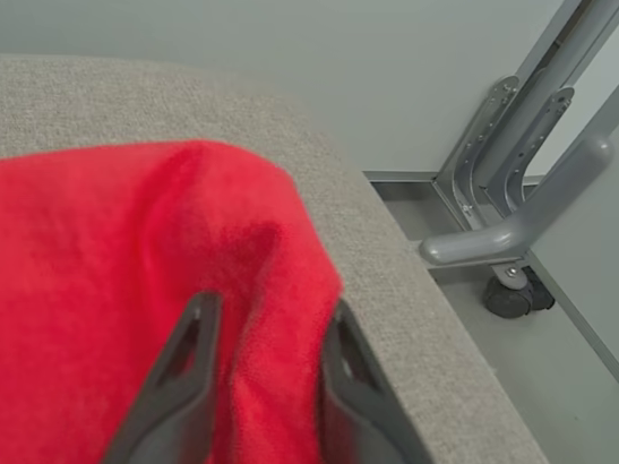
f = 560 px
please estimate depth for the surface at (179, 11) Roughly 52.6 centimetres.
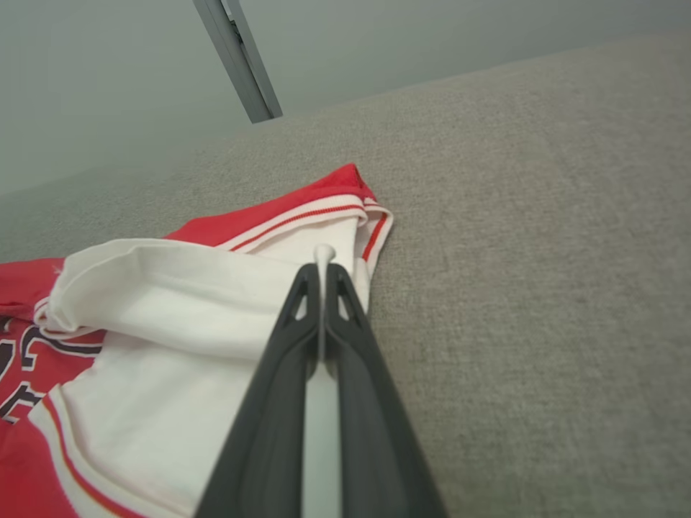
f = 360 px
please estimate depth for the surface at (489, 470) Roughly 10.3 centimetres.
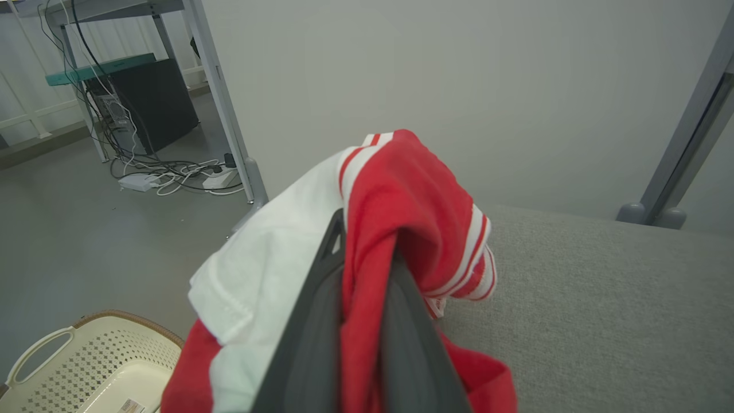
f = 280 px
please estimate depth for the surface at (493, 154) Roughly 59.6 centimetres.
